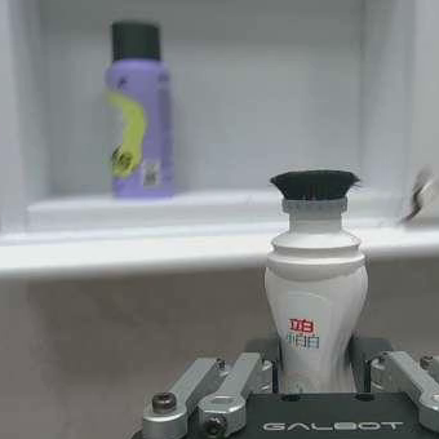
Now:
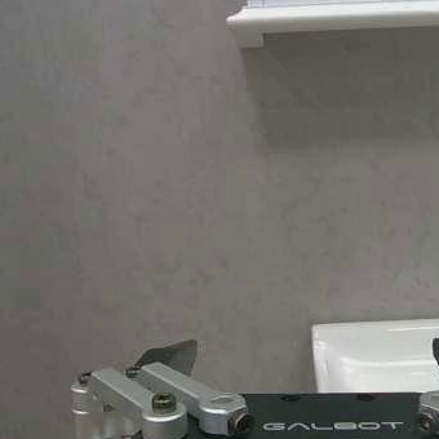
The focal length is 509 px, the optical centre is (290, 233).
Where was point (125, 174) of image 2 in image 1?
out of view
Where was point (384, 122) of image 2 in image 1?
[231, 337]
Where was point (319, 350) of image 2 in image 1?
out of view
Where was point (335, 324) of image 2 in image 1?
out of view
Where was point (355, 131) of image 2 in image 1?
[192, 350]
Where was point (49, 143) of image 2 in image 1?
out of view
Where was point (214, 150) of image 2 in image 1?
out of view
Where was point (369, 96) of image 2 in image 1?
[211, 305]
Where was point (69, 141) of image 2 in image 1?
out of view
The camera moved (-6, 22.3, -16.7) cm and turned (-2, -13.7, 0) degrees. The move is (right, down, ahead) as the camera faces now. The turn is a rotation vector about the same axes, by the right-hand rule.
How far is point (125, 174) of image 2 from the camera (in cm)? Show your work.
Same point in image 1: out of view, so can't triangulate
Estimated depth ≈ 65.9 cm
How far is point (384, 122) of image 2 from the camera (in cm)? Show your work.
Same point in image 1: (231, 337)
Lens distortion: small
Without the rotation = (231, 337) rotated by (2, 13.7, 0) degrees = (353, 319)
Parallax in y = 319 − 122 = 197 px
Pixels from centre = 319 − 233 = 86 px
Depth = (focal length × move down − pixels from centre × move ahead) / parallax = (509 × 22.3 − 86 × (-16.7)) / 197 = (11350.7 − (-1436.2)) / 197 = 12786.9 / 197 = 64.9 cm
